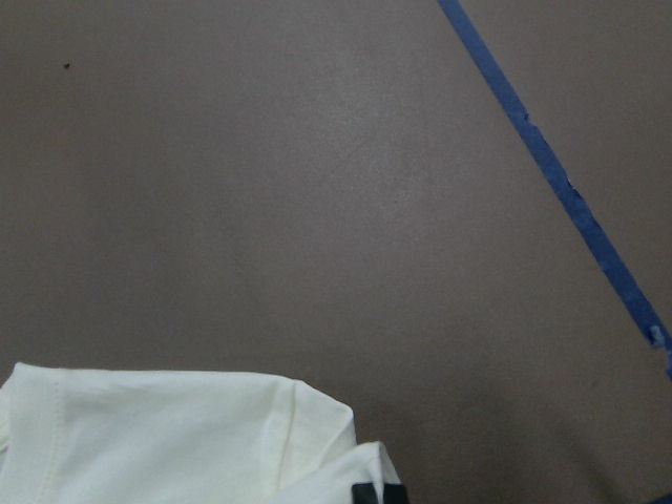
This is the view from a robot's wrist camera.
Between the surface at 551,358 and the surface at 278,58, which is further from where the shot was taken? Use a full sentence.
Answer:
Comparing the surface at 278,58 with the surface at 551,358, the object at greater depth is the surface at 278,58.
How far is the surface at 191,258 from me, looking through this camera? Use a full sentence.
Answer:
Along the camera's viewing axis, the surface at 191,258 is 23.9 cm out.
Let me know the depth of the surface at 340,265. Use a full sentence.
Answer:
The distance between the lens and the surface at 340,265 is 23.1 cm.
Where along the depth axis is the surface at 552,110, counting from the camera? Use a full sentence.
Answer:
From the lens, the surface at 552,110 is about 24.4 cm away.
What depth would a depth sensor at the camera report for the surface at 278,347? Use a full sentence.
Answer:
As far as I can tell, the surface at 278,347 is 22.2 cm from the camera.
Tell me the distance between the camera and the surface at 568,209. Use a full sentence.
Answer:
From where the picture was taken, the surface at 568,209 is about 22.8 cm away.
